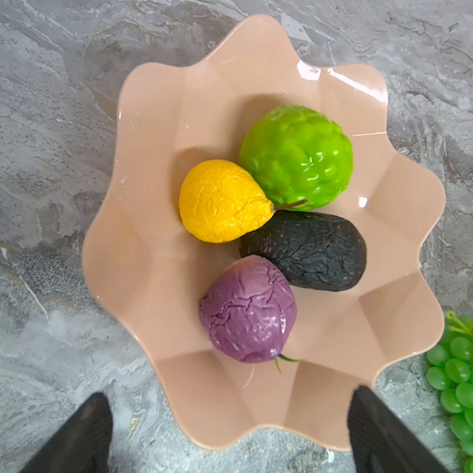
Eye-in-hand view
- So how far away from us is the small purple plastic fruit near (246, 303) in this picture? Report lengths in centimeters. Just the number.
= 17.9
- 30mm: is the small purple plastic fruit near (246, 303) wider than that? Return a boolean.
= True
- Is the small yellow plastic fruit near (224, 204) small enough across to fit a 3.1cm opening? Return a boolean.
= False
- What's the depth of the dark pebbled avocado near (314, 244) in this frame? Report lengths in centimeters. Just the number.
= 21.6
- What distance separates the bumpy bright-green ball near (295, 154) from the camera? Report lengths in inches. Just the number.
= 7.7
